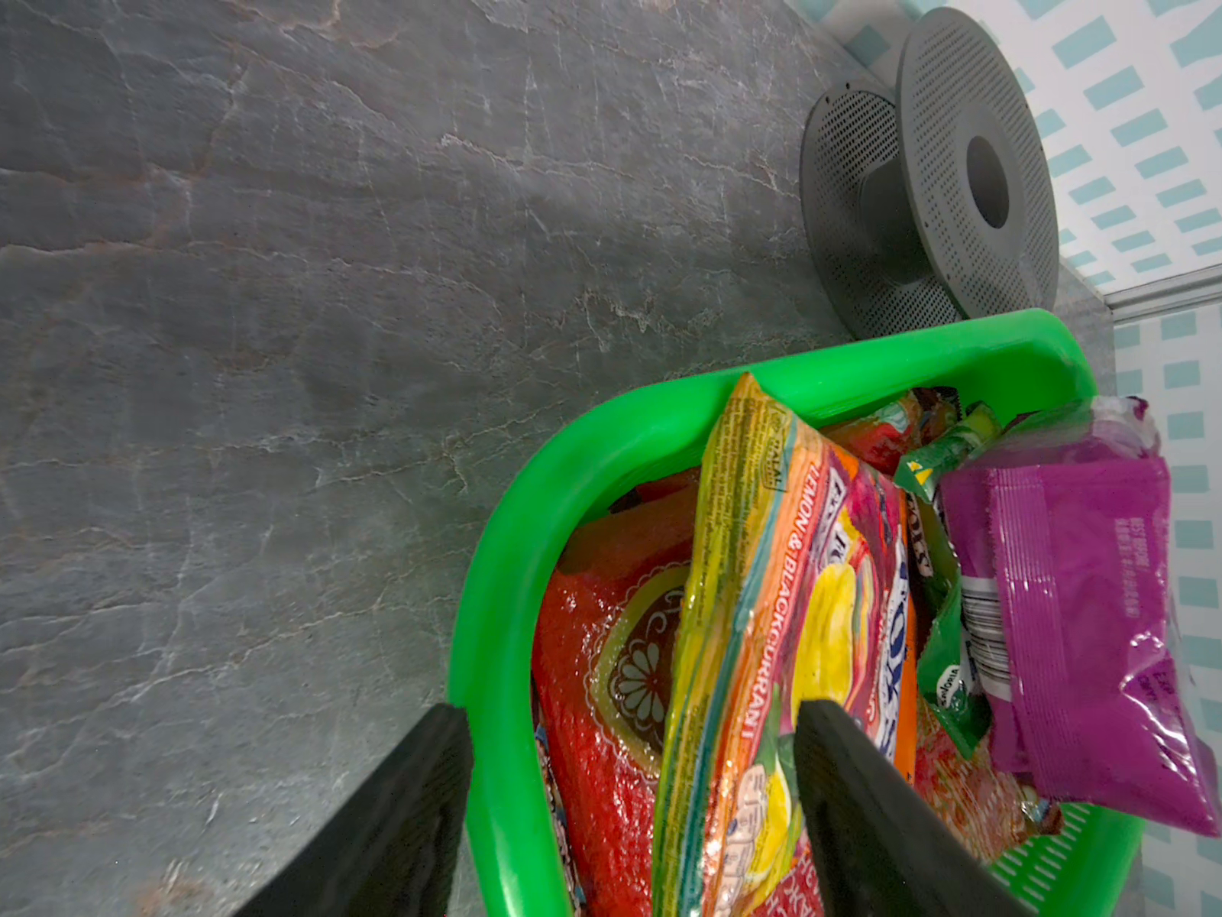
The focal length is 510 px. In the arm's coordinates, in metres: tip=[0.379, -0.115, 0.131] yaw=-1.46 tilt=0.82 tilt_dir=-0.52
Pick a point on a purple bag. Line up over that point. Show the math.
Purple bag: at (1075, 596)
Going straight down, the gripper lands at: (458, 634)
Error right in the picture ≈ 0.194 m
Error up in the picture ≈ 0.013 m
Picture right, in the arm's axes = (cos(yaw), sin(yaw)) = (cos(-1.46), sin(-1.46)) = (0.111, -0.994)
Picture up, in the arm's axes = (-sin(yaw), cos(yaw)) = (0.994, 0.111)
Move = error right * picture right + error up * picture up = 0.194 * (0.111, -0.994) + 0.013 * (0.994, 0.111) = (0.034, -0.191) m
New position = tip + move = (0.379, -0.115) + (0.034, -0.191) = (0.413, -0.306) m
Length of the move = sqrt(0.034^2 + (-0.191)^2) = 0.194 m
Lined up already (within 0.02 m)? 0.194 >= 0.02, so no
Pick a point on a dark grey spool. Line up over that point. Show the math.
Dark grey spool: at (941, 173)
Going straight down, the gripper lands at: (458, 634)
Error right in the picture ≈ 0.233 m
Error up in the picture ≈ 0.220 m
Picture right, in the arm's axes = (cos(yaw), sin(yaw)) = (cos(-1.46), sin(-1.46)) = (0.111, -0.994)
Picture up, in the arm's axes = (-sin(yaw), cos(yaw)) = (0.994, 0.111)
Move = error right * picture right + error up * picture up = 0.233 * (0.111, -0.994) + 0.220 * (0.994, 0.111) = (0.245, -0.207) m
New position = tip + move = (0.379, -0.115) + (0.245, -0.207) = (0.624, -0.322) m
Length of the move = sqrt(0.245^2 + (-0.207)^2) = 0.321 m
Lined up already (within 0.02 m)? 0.321 >= 0.02, so no
